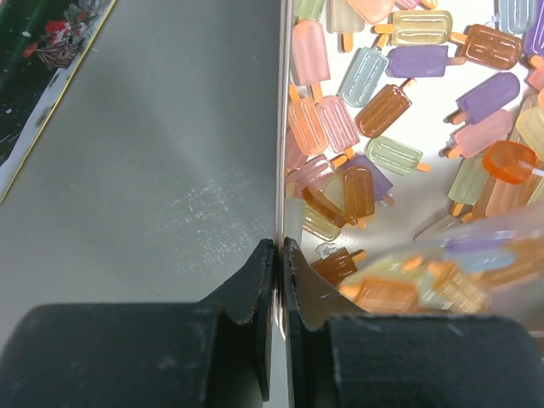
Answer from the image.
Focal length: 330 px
distance camera the spot at <78, 126>
Tell me briefly.
Roughly 168 mm from the viewpoint.
Is the spot at <411, 121> in excess of 100 mm from the lens? Write 1 for yes and 0 for no.
1
Calculate the distance from the spot at <175, 34> to the spot at <411, 121>. Tell me briefly.
I'd say 122 mm.
which one closer to camera, the spot at <280, 25> or the spot at <168, 228>? Tell me briefly.
The spot at <280, 25> is closer.
Estimate depth: the spot at <348, 281>. Tell me briefly.
Depth: 184 mm.
Looking at this photo, what's the depth of the spot at <290, 183>? Tell me briefly.
It's roughly 171 mm from the lens.
